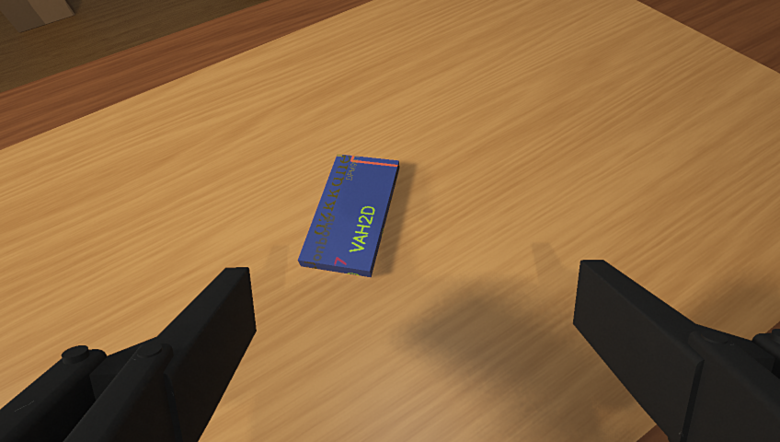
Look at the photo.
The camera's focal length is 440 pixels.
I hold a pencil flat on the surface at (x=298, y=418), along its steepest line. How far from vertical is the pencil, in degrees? 90
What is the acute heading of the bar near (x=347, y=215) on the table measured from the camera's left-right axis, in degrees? 78
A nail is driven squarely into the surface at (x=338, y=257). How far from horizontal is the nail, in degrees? 90
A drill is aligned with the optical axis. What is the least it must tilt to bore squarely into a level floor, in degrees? 35
